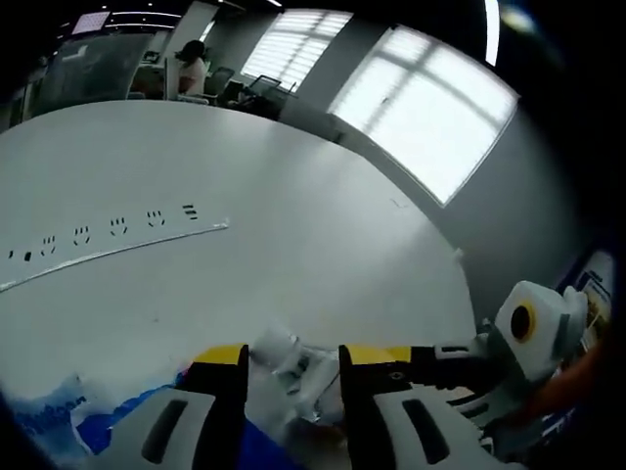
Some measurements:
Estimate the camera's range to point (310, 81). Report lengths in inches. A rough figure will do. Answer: Around 95 inches.
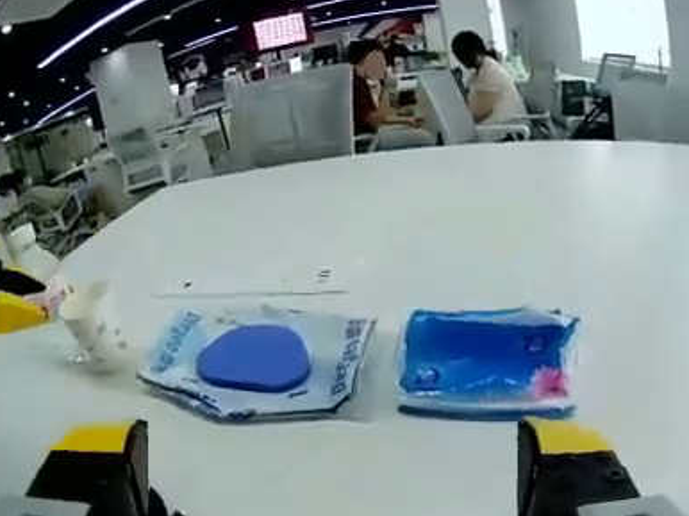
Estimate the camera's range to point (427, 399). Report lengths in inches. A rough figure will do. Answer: Around 10 inches.
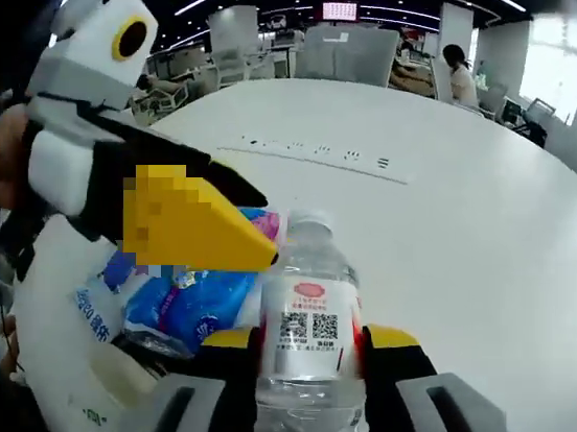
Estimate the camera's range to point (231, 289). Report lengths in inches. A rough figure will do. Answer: Around 6 inches.
